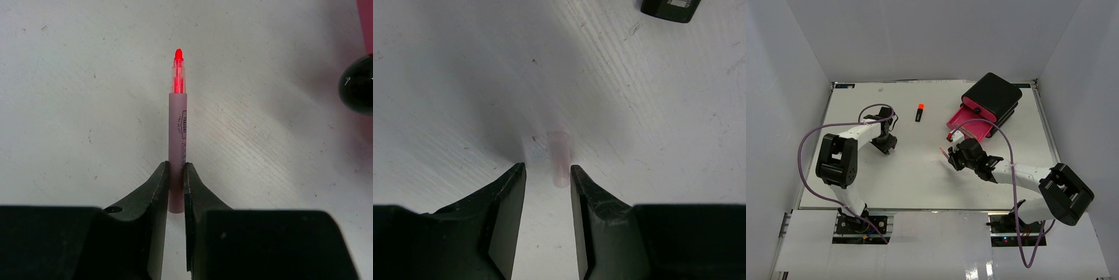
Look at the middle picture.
claw tip to the pale pink cap at column 560, row 157 distance:
1.2 centimeters.
